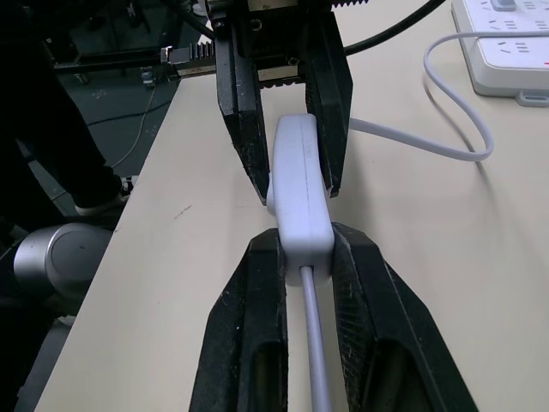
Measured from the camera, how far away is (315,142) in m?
0.108

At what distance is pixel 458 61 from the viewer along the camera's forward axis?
0.313m

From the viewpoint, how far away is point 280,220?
0.301ft

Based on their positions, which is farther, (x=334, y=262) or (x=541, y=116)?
(x=541, y=116)

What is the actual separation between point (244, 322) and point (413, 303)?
0.108ft

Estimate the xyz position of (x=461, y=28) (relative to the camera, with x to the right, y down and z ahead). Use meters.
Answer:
(0.186, -0.171, 0.323)

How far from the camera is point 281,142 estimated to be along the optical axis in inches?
4.27

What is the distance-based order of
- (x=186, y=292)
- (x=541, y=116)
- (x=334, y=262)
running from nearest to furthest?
(x=334, y=262) → (x=186, y=292) → (x=541, y=116)

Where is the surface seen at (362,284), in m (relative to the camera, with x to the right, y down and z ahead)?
(0.018, 0.016, 0.068)

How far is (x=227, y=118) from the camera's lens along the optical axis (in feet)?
0.400

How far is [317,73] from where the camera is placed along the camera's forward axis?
124mm

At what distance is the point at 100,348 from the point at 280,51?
6.73 inches

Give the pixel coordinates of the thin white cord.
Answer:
(458, 100)

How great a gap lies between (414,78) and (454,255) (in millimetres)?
179

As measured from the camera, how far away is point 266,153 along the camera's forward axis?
12.4 cm

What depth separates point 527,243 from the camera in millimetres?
198

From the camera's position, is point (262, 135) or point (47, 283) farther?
point (47, 283)
